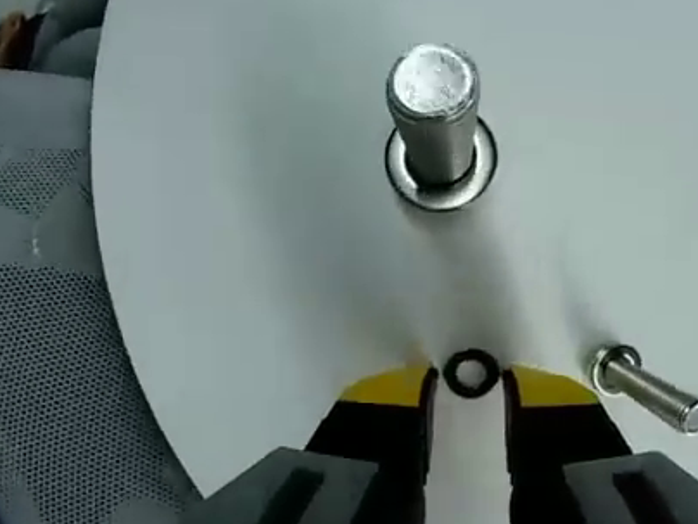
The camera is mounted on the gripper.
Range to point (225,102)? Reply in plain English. Relative to the camera, point (225,102) sits at a depth of 156 mm.
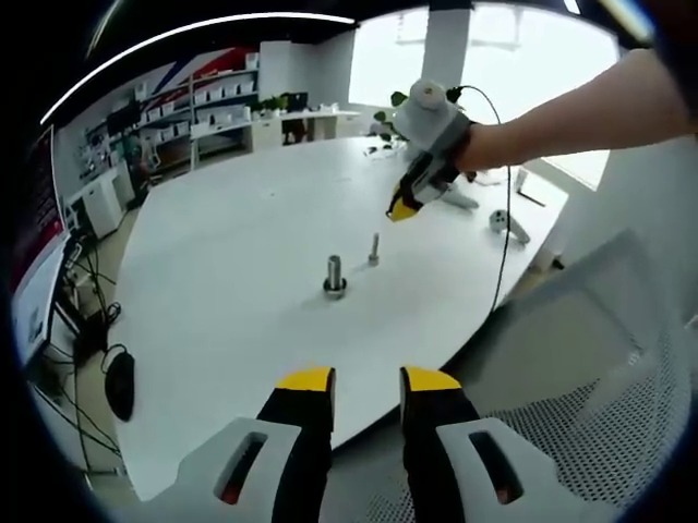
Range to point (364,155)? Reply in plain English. Relative to the camera, point (364,155) sits at a depth of 969 mm.
